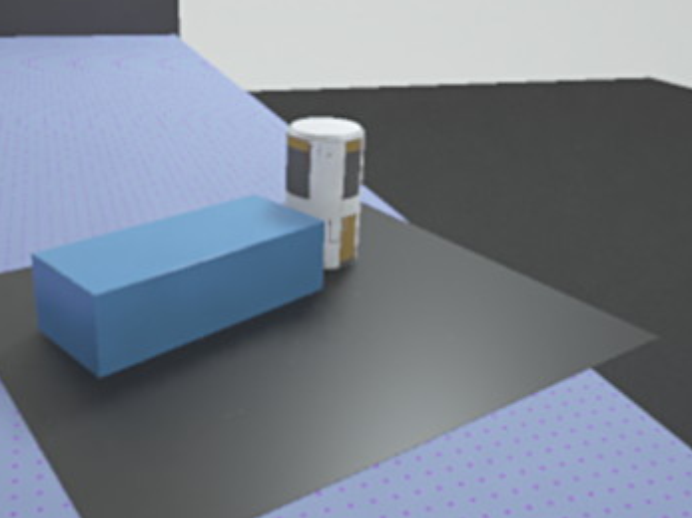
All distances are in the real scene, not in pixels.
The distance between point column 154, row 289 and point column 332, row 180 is 19.3 cm.
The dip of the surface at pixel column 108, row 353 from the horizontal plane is 89 deg.
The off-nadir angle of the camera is 67 deg.
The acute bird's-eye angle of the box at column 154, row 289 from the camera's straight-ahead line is 41 deg.
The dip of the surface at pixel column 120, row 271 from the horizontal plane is 0 deg.
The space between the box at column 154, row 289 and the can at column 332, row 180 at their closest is 1.2 cm.
